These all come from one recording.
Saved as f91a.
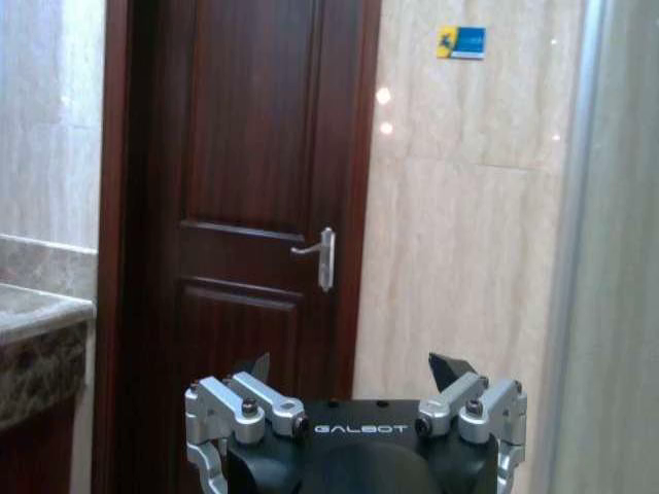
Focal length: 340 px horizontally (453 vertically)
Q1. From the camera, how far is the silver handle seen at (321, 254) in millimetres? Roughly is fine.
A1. 1085

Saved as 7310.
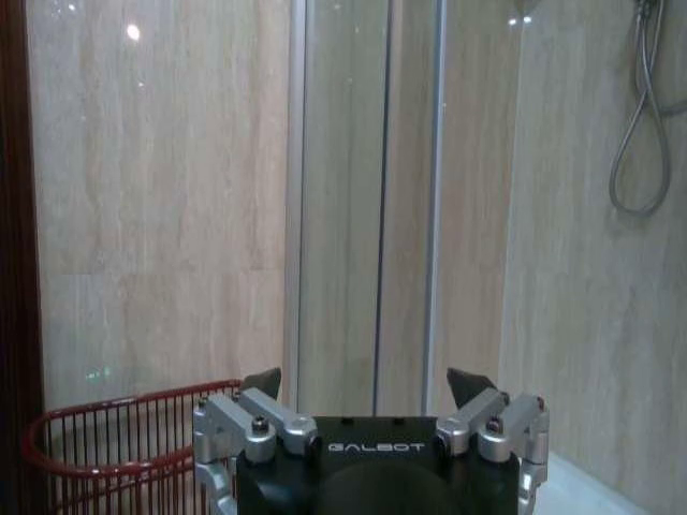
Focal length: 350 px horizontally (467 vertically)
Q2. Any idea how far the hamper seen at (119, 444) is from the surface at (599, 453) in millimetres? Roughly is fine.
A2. 1303

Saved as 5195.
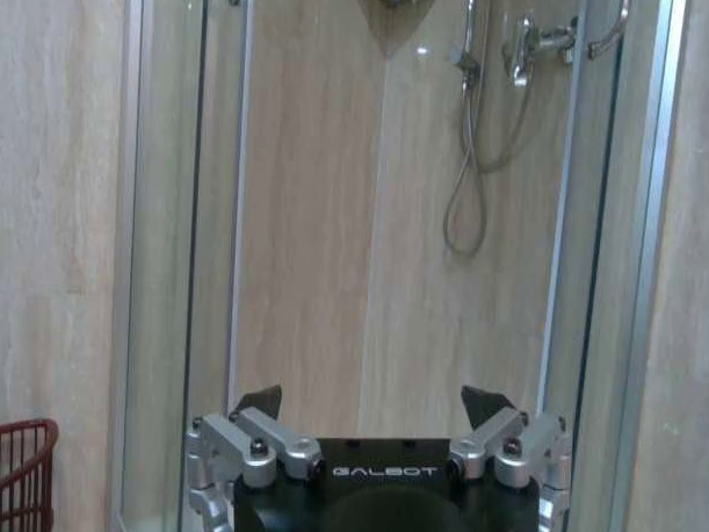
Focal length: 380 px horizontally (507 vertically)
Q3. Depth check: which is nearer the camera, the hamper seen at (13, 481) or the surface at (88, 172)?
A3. hamper seen at (13, 481)

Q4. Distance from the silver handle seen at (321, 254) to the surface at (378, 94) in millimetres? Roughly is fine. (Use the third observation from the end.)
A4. 402

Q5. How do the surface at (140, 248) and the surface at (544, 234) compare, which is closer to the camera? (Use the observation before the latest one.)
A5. surface at (140, 248)

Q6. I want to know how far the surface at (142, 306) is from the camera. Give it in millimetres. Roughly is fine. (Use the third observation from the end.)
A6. 1174

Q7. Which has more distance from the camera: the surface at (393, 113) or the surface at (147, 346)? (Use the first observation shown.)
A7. surface at (147, 346)

